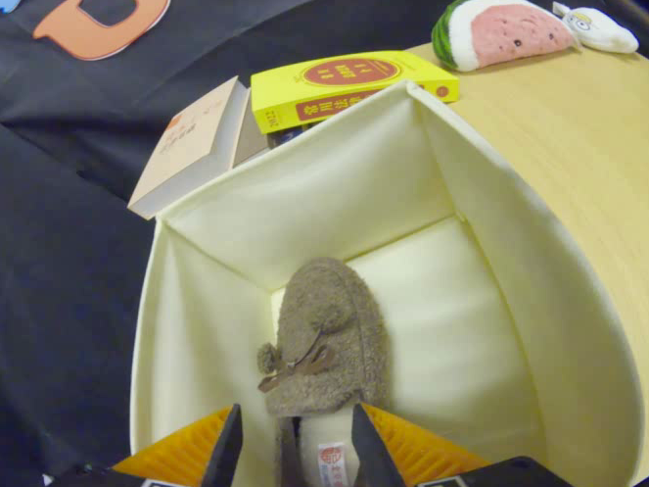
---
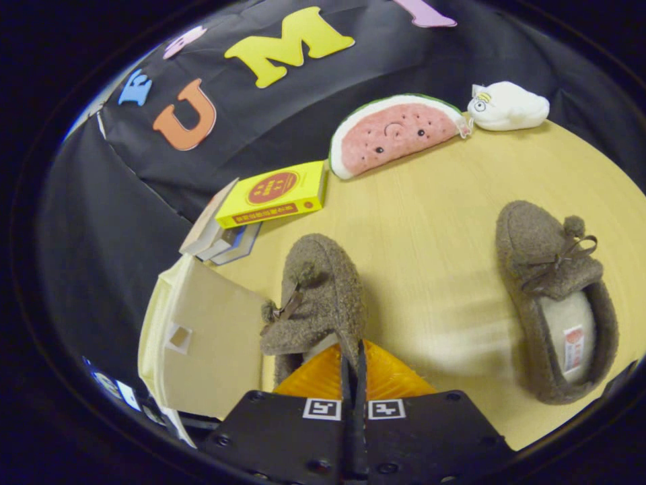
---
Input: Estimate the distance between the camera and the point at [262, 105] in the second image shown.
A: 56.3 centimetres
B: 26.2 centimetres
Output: A
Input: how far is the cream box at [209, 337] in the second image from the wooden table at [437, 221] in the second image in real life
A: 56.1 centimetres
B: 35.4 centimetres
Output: B
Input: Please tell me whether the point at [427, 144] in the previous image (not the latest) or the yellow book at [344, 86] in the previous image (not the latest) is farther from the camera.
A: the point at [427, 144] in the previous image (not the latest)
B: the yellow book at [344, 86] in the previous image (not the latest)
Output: B
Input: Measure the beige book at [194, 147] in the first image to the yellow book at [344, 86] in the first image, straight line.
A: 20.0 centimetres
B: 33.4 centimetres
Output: A
